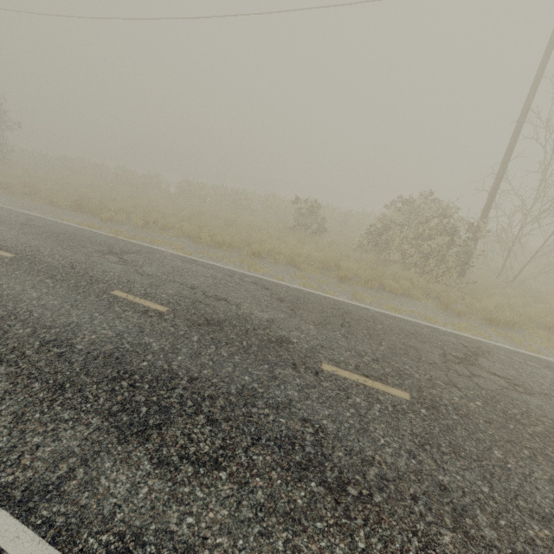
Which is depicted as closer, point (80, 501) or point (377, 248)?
point (80, 501)

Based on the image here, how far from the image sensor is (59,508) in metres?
2.62

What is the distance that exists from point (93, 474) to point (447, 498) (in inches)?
154

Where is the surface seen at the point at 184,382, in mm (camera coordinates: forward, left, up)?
(4211, 1401, -1599)

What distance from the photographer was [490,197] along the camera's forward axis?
1133cm

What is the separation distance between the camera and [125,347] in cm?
472

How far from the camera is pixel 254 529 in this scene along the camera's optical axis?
2674mm

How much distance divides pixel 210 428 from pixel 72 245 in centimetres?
830

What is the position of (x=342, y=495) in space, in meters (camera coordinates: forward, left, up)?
(3.06, -0.72, -2.41)

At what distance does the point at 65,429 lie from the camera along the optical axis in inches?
130

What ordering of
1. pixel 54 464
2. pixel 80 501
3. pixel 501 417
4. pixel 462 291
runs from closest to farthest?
pixel 80 501
pixel 54 464
pixel 501 417
pixel 462 291

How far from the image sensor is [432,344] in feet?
21.3

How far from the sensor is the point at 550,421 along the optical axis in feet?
15.2

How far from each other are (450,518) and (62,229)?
42.8ft

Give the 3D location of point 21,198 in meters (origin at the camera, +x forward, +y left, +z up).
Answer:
(14.92, 13.78, 4.22)

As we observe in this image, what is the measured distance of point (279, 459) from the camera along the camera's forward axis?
131 inches

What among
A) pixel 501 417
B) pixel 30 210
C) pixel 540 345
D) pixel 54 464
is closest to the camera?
pixel 54 464

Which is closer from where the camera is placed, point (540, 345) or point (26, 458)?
point (26, 458)

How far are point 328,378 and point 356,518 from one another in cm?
202

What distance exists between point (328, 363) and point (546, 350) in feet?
23.0

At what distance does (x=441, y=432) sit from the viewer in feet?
13.3

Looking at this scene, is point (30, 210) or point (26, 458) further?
point (30, 210)

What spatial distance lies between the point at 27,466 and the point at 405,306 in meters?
9.22
